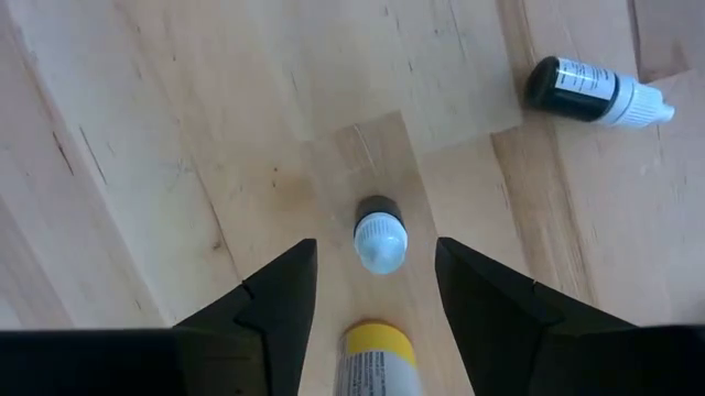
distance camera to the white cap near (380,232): 11.5 cm.
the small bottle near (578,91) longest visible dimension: 5.0 cm.
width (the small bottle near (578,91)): 1.7 cm.
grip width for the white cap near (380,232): 1.7 cm.
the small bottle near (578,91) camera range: 11.7 cm.
